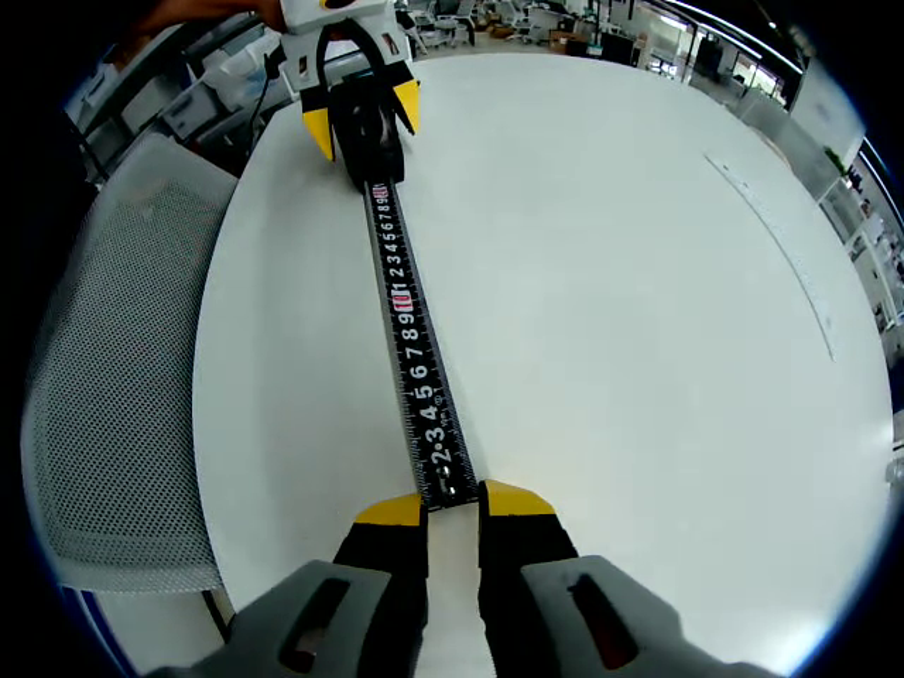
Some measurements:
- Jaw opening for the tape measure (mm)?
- About 22 millimeters.
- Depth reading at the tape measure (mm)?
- 116 millimeters or so.
